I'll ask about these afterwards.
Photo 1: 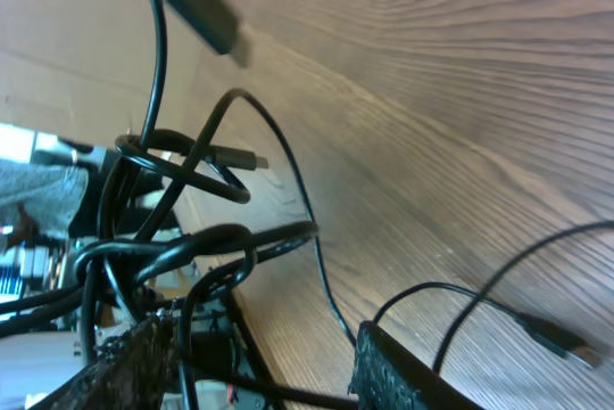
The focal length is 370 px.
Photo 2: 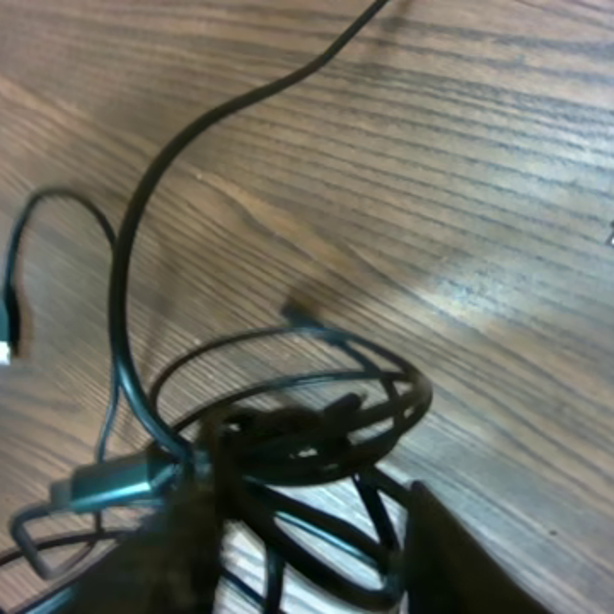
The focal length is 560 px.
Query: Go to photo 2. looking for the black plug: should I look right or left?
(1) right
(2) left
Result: 2
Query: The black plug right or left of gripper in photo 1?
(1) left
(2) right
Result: 2
